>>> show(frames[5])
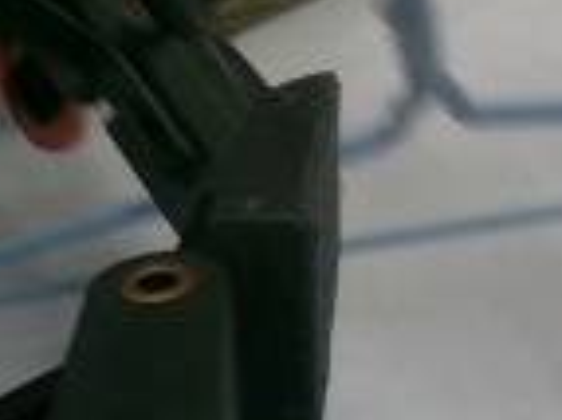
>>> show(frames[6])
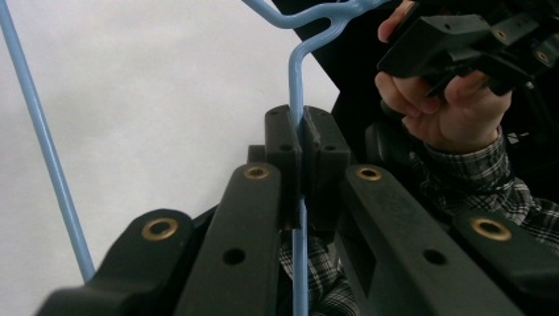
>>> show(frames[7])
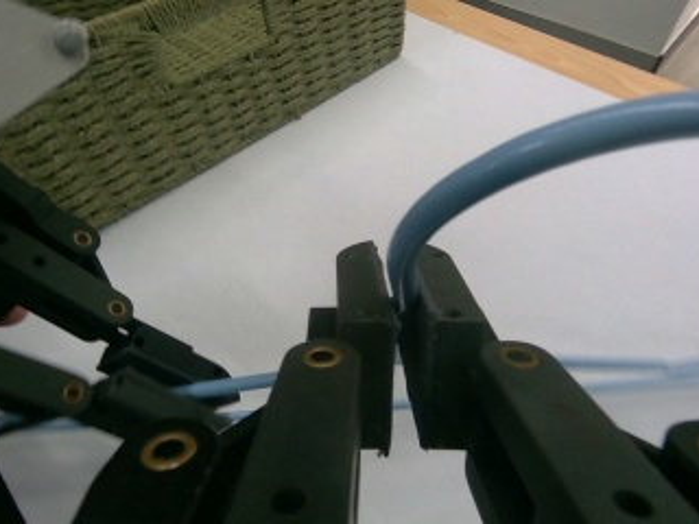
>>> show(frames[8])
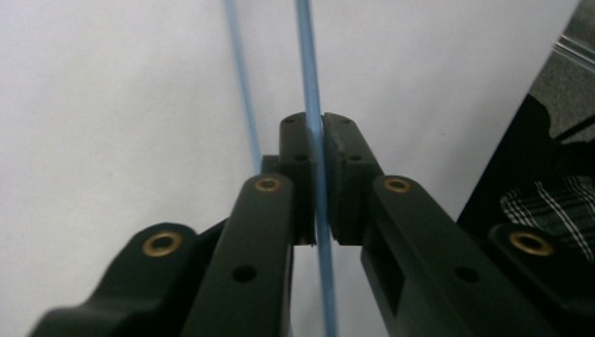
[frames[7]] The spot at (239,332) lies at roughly 10.7 inches from the camera.
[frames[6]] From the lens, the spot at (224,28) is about 12.8 inches away.
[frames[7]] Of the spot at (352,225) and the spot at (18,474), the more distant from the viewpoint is the spot at (352,225).
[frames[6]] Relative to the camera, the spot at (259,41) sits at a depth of 14.7 inches.
